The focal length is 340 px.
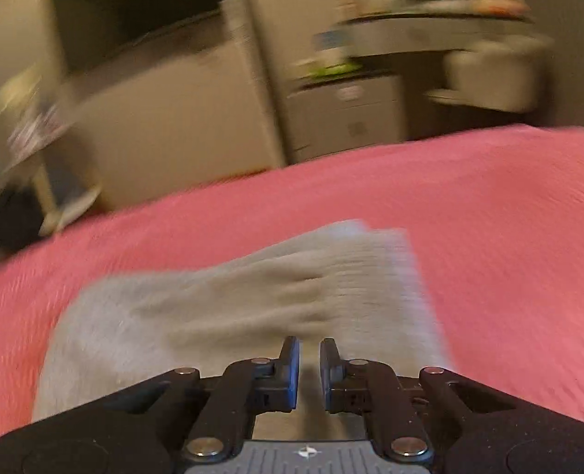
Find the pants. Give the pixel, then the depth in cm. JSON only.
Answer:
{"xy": [234, 293], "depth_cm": 26.2}

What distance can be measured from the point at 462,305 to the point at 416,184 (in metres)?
0.224

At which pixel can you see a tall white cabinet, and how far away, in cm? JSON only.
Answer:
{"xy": [183, 104], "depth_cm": 166.1}

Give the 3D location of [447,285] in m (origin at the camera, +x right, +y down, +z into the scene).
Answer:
(0.142, 0.043, 0.291)

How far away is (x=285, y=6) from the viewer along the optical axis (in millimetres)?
1414

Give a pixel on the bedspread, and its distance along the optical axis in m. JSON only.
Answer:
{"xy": [534, 252], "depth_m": 0.294}

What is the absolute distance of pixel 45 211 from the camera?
143.3 cm

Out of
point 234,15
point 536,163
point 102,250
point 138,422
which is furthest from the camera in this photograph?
point 234,15

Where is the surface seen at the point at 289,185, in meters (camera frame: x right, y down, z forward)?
(-0.004, -0.079, 0.529)

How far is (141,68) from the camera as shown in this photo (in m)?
1.537

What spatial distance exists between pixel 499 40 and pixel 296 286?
5.559 ft

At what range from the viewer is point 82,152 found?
1691mm

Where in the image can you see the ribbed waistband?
(387,274)

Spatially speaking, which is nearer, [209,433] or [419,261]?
[209,433]

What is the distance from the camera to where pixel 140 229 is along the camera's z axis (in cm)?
53.7

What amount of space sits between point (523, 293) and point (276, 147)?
4.730ft

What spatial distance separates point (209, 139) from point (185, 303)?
5.304 ft

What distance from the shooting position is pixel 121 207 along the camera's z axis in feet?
6.102

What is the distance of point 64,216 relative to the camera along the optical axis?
1.537 m

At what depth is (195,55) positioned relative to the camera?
5.073ft

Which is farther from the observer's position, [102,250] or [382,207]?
[102,250]
